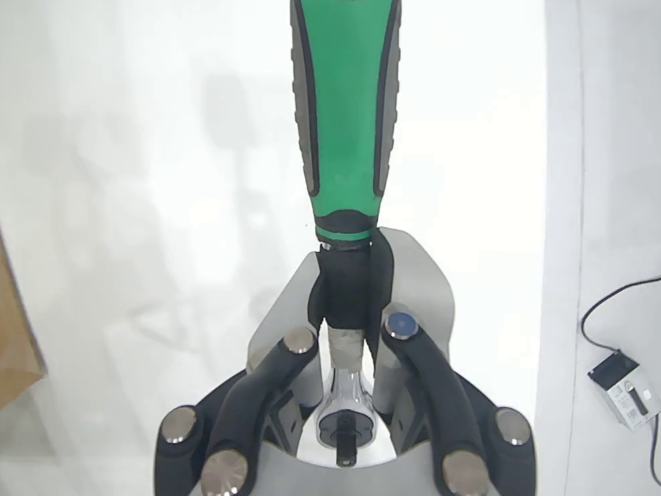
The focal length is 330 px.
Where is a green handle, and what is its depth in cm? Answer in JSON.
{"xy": [344, 19], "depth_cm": 7.5}
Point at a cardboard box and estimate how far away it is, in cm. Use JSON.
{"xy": [2, 360], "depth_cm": 19.9}
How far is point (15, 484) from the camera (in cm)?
25.6
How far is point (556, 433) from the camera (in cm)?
92.5
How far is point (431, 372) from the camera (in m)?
0.074
